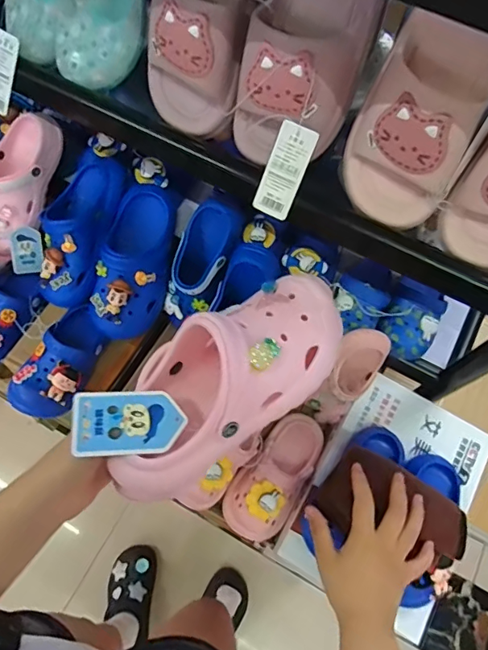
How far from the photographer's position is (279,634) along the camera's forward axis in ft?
3.689

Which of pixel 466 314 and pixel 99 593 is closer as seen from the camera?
pixel 466 314

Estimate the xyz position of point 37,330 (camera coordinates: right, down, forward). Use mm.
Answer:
(-317, 8, 731)

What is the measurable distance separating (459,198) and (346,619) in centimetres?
40.5

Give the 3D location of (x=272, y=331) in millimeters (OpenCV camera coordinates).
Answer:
(23, 5, 381)

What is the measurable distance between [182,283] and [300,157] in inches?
10.74

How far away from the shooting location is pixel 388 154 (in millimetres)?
446

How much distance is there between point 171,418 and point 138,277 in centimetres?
36.9

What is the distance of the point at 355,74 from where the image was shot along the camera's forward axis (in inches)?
18.61

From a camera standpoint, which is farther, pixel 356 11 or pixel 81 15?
pixel 81 15

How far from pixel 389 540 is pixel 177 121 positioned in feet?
1.653

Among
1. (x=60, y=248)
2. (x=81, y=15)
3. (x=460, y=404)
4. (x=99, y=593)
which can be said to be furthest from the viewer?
(x=460, y=404)

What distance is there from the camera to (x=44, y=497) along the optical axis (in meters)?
0.344

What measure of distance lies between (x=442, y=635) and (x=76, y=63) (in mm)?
1427

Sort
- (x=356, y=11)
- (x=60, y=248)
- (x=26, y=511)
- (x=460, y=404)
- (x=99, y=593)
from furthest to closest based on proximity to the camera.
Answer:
(x=460, y=404), (x=99, y=593), (x=60, y=248), (x=356, y=11), (x=26, y=511)

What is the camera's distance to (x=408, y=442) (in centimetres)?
67.4

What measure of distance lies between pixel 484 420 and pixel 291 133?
1.265 metres

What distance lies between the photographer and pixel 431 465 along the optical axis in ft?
2.079

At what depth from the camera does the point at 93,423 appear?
1.140 ft

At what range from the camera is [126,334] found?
70.6 cm

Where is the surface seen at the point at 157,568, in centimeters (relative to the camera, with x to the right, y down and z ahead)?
(-22.0, 61.8, 120.8)

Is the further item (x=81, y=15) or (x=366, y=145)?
(x=81, y=15)

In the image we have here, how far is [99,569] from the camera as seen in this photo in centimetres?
121.3
